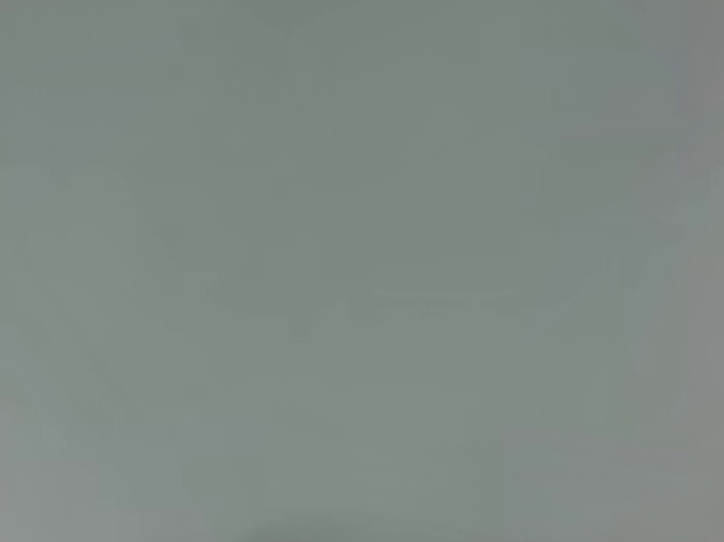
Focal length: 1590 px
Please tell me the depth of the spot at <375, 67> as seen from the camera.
17.2 inches
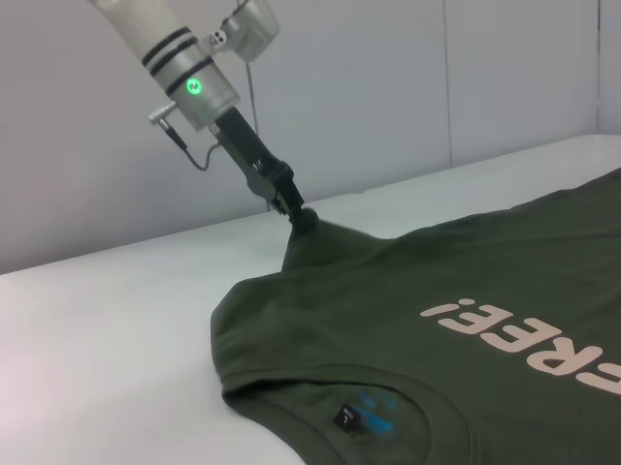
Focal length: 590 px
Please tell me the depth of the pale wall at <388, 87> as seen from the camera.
40.4 inches
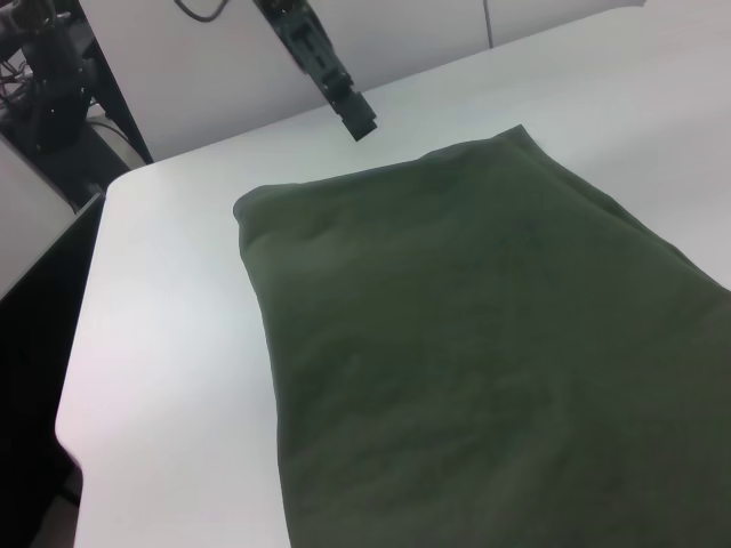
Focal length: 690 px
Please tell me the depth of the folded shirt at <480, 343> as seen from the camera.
14.3 inches
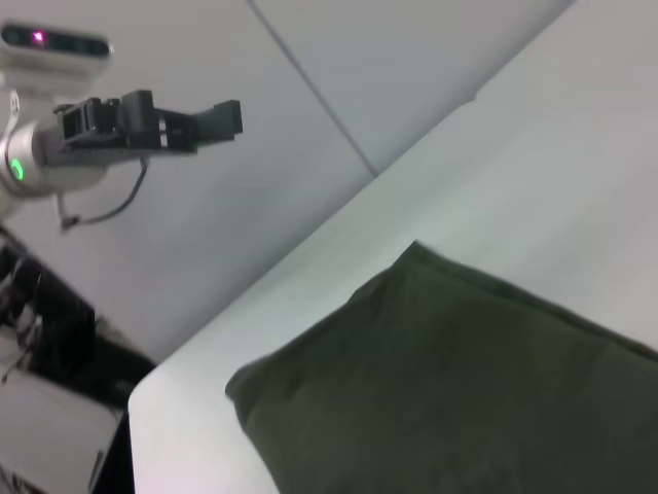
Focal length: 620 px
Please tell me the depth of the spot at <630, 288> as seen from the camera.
16.1 inches
